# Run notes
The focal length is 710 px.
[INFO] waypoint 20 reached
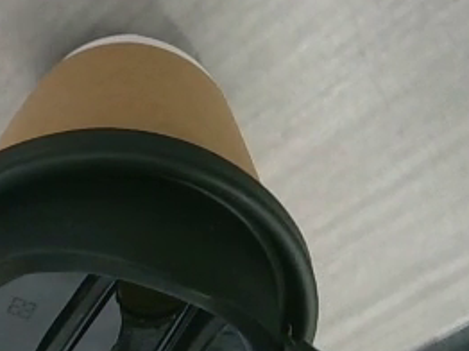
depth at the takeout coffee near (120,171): 5 inches
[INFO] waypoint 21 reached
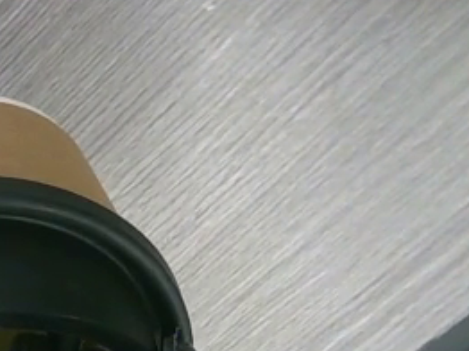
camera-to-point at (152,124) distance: 11 inches
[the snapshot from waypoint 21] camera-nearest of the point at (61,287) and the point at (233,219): the point at (61,287)
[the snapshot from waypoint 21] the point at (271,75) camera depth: 11 inches
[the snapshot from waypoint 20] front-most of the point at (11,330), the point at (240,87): the point at (11,330)
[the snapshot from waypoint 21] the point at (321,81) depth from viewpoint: 12 inches
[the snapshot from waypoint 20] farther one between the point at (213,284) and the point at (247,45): the point at (247,45)
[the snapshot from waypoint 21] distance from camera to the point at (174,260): 12 inches
